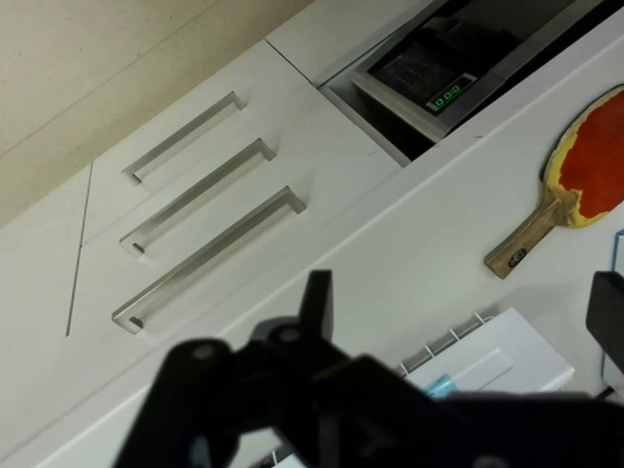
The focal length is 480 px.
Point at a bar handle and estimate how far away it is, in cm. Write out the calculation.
Position in the image: (200, 262)
Opposite edges: (120, 326), (296, 196)
Span in pixels = sqrt((296 - 120)**2 + (326 - 196)**2) = 219 px
Actual span ~ 23.6 cm
Depth = focal length * actual span / span in pixels = 480 * 23.6 / 219 = 51.7 cm
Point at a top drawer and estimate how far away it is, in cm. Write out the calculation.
Position in the image: (151, 158)
Opposite edges: (88, 201), (287, 62)
Span in pixels = sqrt((287 - 88)**2 + (201 - 62)**2) = 243 px
Actual span ~ 45.0 cm
Depth = focal length * actual span / span in pixels = 480 * 45.0 / 243 = 88.9 cm
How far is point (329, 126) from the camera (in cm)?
64.0
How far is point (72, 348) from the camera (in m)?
0.566
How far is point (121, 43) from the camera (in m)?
1.035
